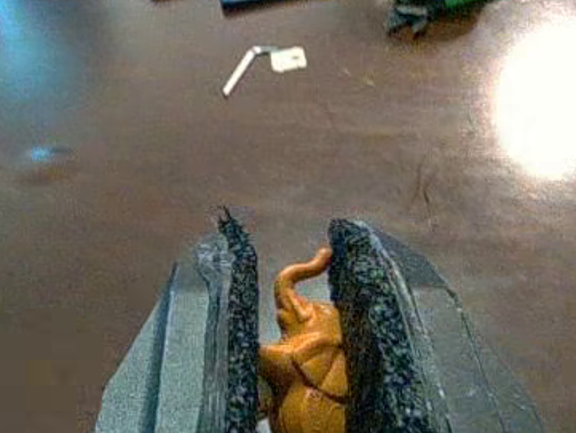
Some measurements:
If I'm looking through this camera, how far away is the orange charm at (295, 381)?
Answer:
96 millimeters.
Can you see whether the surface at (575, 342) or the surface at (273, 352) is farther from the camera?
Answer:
The surface at (575, 342).
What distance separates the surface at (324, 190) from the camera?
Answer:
303 millimeters.
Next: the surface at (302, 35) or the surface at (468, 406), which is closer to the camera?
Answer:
The surface at (468, 406).
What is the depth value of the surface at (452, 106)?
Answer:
341 millimeters.
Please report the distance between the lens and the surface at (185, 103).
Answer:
376 millimeters.
